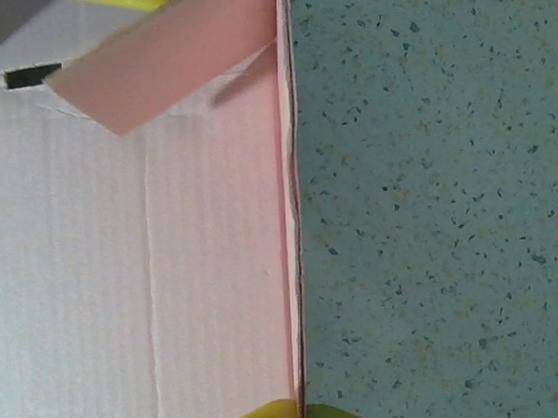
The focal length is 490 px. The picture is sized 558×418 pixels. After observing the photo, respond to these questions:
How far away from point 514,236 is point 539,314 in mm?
35

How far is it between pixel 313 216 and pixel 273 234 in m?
0.029

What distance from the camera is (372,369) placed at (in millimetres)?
180

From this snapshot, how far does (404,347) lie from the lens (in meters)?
0.184

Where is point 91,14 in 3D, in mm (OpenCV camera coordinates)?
(-59, -61, 162)

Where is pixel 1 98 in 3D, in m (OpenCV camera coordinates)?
(-0.086, -0.034, 0.158)

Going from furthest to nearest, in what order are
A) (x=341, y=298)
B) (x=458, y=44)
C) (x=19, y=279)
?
1. (x=458, y=44)
2. (x=341, y=298)
3. (x=19, y=279)

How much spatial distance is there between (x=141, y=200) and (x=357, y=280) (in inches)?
3.25

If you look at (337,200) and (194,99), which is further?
(337,200)

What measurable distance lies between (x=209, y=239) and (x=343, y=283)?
0.055 metres

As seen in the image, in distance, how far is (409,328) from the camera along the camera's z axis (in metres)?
0.186

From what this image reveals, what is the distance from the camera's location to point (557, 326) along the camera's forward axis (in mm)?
201

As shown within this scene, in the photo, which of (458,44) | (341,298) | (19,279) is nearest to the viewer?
(19,279)

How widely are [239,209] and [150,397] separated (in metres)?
0.066

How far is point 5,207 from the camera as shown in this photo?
15.5 cm

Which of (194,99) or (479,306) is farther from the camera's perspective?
(479,306)

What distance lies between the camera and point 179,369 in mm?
154

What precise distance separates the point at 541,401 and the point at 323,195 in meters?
0.127

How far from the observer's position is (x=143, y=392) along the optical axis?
6.04 inches

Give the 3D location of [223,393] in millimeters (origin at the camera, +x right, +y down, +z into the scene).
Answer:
(-18, 58, 152)

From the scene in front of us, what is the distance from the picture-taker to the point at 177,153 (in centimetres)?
15.8

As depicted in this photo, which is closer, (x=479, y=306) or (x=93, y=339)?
(x=93, y=339)

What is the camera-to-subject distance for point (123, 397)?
0.153m
